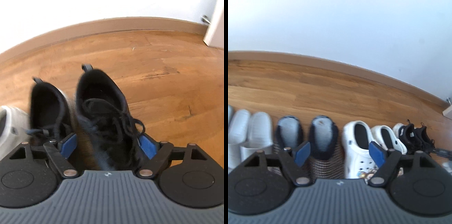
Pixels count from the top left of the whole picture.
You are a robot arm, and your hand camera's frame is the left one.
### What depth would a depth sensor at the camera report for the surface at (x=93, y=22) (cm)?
Approximately 35.9 cm

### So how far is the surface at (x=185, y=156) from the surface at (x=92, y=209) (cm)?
Approximately 6.6 cm

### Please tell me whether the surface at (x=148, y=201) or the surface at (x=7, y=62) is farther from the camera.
The surface at (x=7, y=62)

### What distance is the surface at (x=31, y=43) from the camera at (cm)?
Approximately 35.8 cm

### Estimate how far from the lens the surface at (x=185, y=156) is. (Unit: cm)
Approximately 7.2 cm

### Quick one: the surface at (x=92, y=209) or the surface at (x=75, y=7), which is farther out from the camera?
The surface at (x=75, y=7)

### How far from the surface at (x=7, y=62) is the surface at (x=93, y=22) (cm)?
Approximately 38.5 cm

